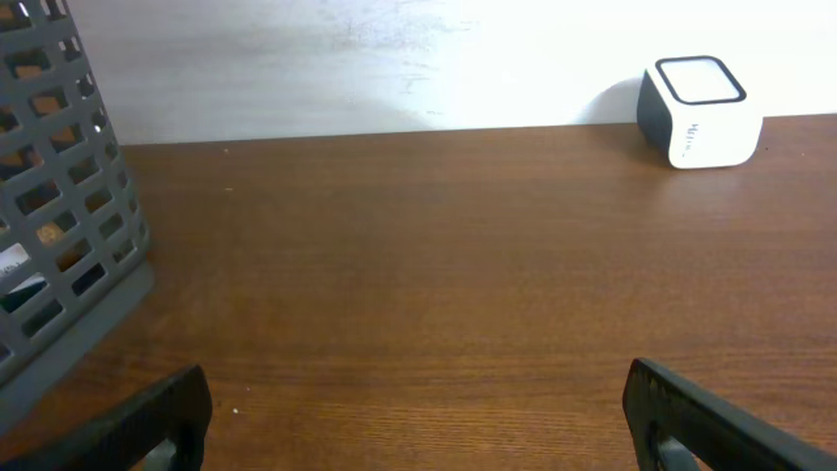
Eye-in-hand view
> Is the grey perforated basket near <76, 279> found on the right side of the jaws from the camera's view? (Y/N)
N
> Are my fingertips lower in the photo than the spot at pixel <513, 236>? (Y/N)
Y
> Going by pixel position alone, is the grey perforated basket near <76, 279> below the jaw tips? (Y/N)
N
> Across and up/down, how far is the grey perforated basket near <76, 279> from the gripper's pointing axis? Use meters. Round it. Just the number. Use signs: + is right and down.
-0.23, 0.08
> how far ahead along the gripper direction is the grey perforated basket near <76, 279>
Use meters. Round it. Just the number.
0.17
